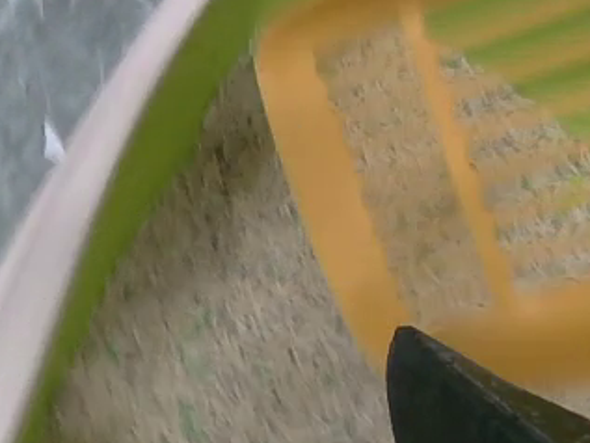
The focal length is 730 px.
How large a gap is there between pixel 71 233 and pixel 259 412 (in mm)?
134

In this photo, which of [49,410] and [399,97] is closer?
[399,97]

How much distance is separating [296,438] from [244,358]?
4.0cm

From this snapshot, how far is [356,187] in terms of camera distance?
0.593 ft

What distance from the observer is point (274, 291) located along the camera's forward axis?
32.5 centimetres

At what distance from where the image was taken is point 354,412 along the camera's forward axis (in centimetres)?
30.8

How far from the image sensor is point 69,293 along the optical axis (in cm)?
21.0

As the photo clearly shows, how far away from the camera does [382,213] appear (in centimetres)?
18.2

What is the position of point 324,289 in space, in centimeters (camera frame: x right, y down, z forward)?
(1.3, 3.0, 32.6)

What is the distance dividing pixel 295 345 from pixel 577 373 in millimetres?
160

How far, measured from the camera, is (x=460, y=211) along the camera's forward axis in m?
0.179

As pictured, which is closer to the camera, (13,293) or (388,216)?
(388,216)

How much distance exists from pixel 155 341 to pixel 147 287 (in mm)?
25

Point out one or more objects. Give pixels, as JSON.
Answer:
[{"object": "blurred scoop", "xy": [544, 136]}]

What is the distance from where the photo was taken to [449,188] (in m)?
0.178

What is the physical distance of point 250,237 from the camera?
333mm

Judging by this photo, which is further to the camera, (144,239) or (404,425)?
(144,239)

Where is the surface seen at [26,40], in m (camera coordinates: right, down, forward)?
(-0.138, -0.094, 0.365)
